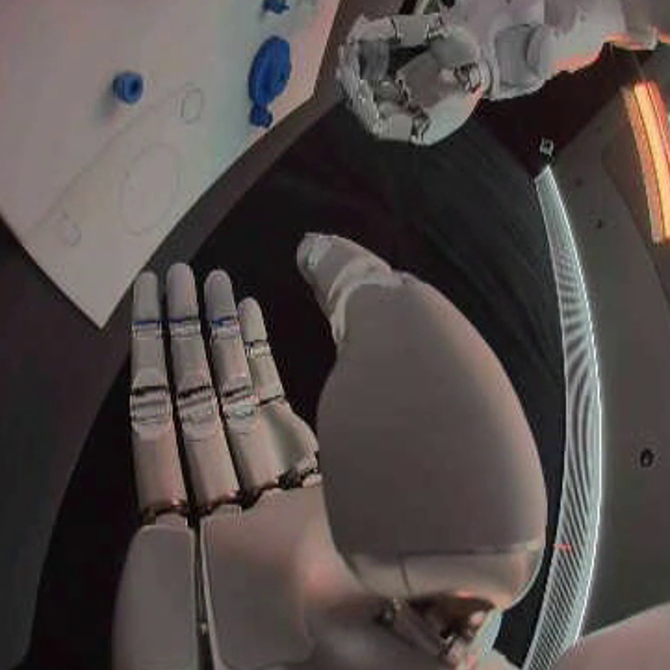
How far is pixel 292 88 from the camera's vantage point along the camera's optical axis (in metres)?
0.267

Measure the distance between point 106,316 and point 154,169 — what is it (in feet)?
0.355

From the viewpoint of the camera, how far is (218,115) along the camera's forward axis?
17.8 cm

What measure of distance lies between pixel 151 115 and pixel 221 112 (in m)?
0.082

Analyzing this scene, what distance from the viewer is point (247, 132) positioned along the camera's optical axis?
239 millimetres

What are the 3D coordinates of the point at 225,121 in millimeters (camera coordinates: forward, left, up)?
(192, 103, 165)

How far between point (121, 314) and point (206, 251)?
13.0cm

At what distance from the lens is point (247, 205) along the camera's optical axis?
33.0 centimetres

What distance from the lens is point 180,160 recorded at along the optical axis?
6.60 inches

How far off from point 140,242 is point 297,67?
251 mm

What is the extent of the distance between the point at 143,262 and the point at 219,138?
0.395 ft

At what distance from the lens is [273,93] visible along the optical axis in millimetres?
209

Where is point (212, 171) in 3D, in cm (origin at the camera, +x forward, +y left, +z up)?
(22.0, 12.7, 13.7)

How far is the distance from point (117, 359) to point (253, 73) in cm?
27.4

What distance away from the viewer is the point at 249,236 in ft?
1.046

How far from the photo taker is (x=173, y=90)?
0.118m

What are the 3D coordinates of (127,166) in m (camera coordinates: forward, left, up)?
(0.117, 0.138, 0.092)

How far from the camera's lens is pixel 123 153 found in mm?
109
